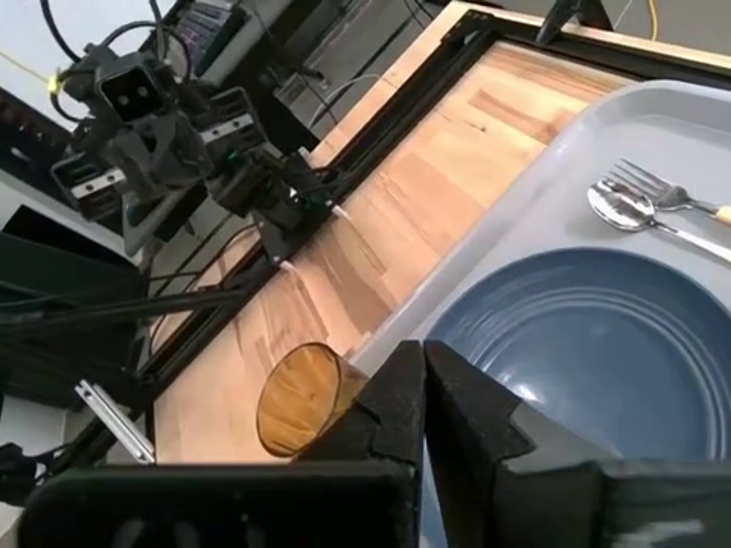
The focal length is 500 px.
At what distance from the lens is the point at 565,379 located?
14.31 inches

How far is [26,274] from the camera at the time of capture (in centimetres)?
281.2

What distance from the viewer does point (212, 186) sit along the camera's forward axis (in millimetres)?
622

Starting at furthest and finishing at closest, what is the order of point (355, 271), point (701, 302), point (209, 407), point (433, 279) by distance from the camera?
point (209, 407), point (355, 271), point (433, 279), point (701, 302)

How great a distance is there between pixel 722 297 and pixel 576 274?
0.311ft

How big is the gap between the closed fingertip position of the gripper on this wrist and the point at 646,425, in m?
0.28

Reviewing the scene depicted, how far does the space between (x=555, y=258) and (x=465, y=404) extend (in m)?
0.34

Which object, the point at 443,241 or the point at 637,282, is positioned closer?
the point at 637,282

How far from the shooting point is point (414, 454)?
0.06 m

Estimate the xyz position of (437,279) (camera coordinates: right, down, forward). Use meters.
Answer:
(0.070, 0.005, 0.474)

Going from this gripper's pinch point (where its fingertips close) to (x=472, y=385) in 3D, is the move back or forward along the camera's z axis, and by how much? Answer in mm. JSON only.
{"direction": "back", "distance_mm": 29}

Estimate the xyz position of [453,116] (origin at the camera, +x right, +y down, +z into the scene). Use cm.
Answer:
(11.2, -20.1, 62.5)

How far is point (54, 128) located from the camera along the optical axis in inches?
113.04

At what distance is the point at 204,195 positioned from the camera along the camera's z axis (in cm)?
101.6

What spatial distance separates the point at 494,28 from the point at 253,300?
0.49 metres

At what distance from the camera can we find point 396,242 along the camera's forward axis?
1.883ft

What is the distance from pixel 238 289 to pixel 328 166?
0.728 feet

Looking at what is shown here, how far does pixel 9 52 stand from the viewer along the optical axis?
2469mm

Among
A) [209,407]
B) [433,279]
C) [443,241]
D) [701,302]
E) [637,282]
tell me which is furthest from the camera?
[209,407]

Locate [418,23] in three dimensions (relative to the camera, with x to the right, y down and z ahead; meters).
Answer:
(0.297, -1.411, 2.754)

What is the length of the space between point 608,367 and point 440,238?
9.05 inches

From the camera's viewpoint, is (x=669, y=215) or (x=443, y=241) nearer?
(x=669, y=215)

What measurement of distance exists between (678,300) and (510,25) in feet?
1.45

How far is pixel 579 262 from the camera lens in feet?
1.22

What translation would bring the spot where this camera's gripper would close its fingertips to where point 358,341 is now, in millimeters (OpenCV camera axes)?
(-20, 54, 424)

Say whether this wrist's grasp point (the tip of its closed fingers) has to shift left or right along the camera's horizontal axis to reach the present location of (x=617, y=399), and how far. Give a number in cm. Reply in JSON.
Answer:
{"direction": "right", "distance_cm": 16.1}

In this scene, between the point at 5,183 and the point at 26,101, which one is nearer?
the point at 26,101
